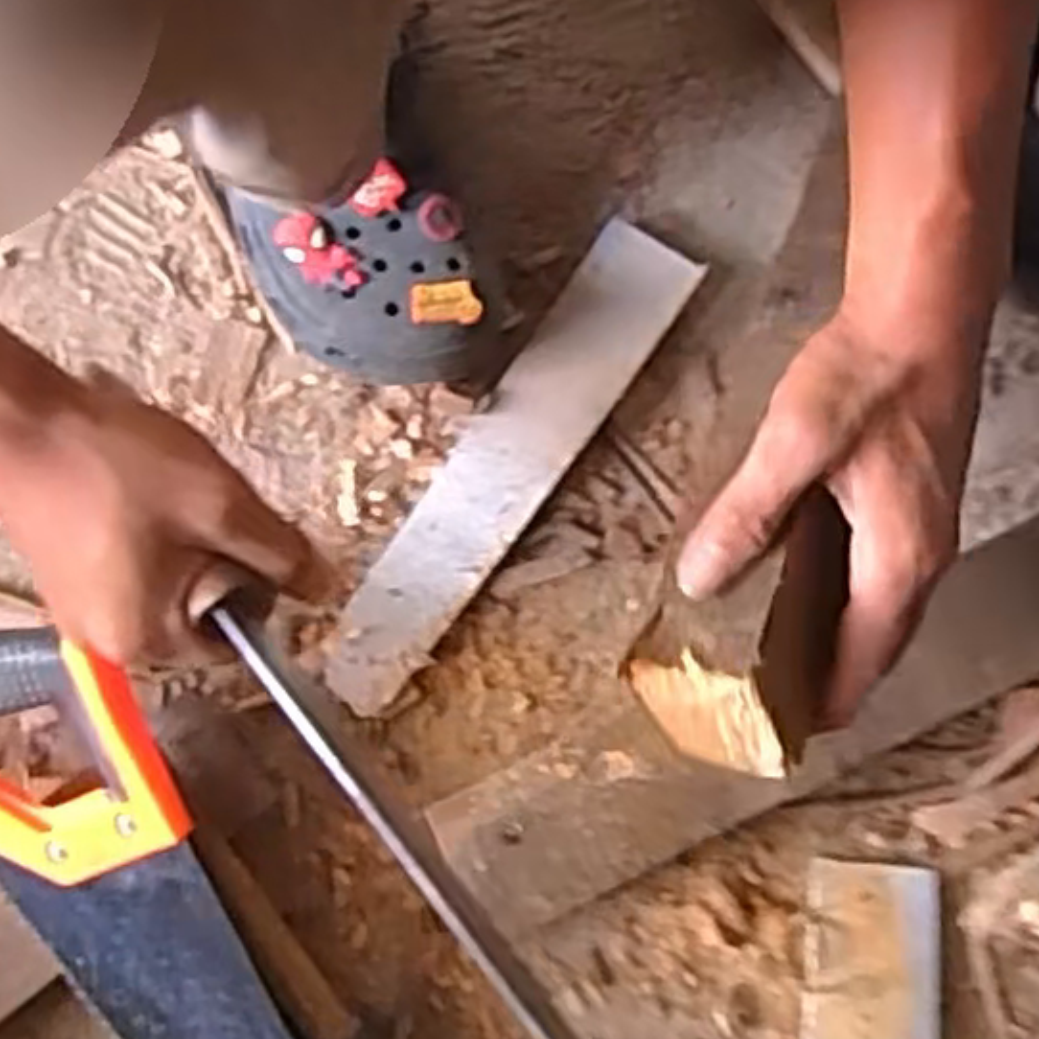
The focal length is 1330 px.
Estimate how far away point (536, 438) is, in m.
0.626
